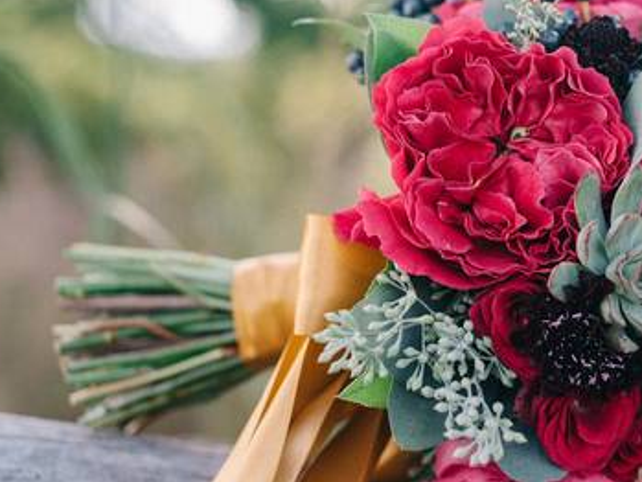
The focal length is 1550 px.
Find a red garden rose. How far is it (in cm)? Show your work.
Pixel: (486, 157)
Endpoints: (390, 260), (574, 57)
Apparent span = sqrt((574 - 390)^2 + (260 - 57)^2) = 274 px
Real span ≈ 10.5 cm
Distance from the camera = focal length * real span / apparent span = 1550 * 10.5 / 274 = 59.4 cm
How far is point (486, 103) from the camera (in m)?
0.598
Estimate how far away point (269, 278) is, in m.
0.699
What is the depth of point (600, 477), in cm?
62.3
